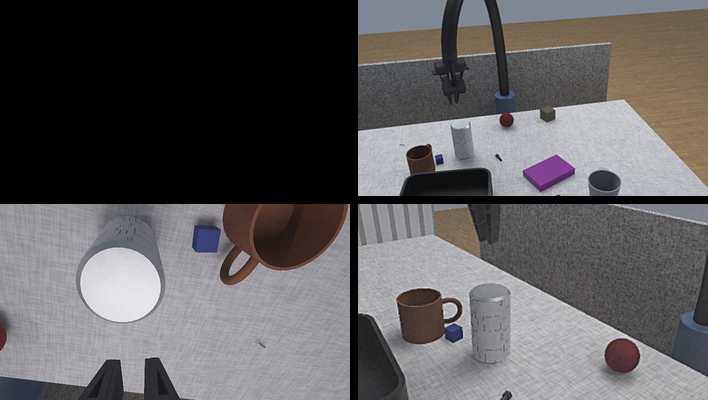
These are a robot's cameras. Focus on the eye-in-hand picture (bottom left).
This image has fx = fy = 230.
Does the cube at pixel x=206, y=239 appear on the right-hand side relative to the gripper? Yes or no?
yes
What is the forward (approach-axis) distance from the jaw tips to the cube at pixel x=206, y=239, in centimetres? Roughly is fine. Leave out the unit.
17
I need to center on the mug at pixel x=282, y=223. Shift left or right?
right
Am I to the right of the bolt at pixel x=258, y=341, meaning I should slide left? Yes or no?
no
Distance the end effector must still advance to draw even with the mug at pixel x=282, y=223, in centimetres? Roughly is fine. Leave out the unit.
19
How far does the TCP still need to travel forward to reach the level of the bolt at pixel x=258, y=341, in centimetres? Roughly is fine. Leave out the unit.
22
